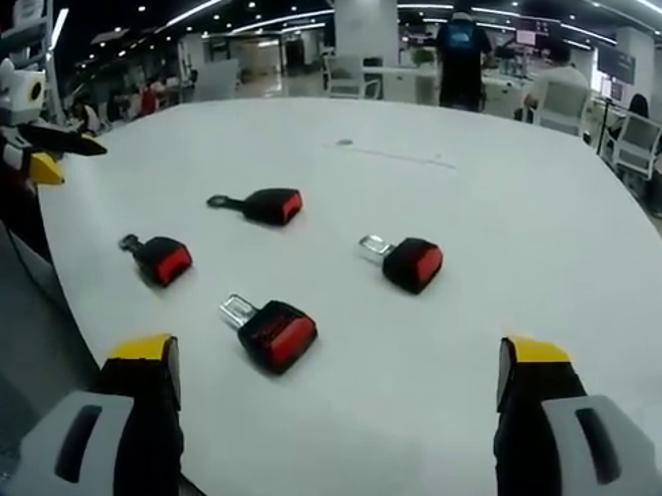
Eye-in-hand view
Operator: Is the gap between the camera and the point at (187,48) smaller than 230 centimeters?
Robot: No.
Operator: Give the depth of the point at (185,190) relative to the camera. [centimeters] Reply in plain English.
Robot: Seen from the camera, the point at (185,190) lies at a depth of 48.2 centimeters.
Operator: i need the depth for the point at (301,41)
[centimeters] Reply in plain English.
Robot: The estimated depth of the point at (301,41) from the camera is 482.4 centimeters.
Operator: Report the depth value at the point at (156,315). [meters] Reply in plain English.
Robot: The camera is separated from the point at (156,315) by 0.250 meters.
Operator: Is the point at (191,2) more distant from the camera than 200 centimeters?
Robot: Yes.
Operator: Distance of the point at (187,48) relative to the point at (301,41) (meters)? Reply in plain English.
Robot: The point at (187,48) lies at a distance from the point at (301,41) of about 2.476 meters.
